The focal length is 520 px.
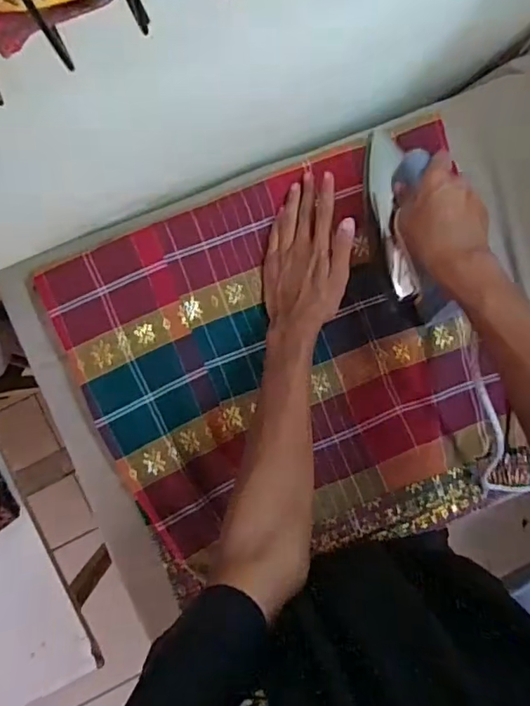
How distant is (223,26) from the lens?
0.502m

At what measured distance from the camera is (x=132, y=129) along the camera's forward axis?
1.749 ft

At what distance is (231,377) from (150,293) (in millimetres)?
131

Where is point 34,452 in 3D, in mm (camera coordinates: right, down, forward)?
(-474, 204, 1069)

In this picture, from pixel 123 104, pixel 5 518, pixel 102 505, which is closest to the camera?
pixel 123 104

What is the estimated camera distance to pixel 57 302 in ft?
1.834

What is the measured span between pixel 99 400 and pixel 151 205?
0.230m

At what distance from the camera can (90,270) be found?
56.5 centimetres

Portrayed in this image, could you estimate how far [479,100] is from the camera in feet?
2.059

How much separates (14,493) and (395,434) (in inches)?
19.59

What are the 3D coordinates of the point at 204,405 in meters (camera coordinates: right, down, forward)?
(-0.069, 0.060, 0.593)

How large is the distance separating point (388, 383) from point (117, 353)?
30.8 centimetres

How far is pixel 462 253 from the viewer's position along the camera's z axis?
18.41 inches

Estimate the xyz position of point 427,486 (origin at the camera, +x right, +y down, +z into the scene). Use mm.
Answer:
(185, 152, 596)

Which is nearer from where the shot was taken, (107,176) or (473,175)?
(107,176)

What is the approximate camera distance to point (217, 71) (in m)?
0.532

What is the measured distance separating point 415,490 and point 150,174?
464mm

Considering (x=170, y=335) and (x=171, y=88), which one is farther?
(x=170, y=335)

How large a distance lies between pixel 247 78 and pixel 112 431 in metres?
0.404

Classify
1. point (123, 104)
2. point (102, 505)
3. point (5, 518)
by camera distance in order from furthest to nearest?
1. point (5, 518)
2. point (102, 505)
3. point (123, 104)

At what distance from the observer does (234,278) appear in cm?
60.1

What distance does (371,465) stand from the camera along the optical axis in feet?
1.943

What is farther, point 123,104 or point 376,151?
point 376,151
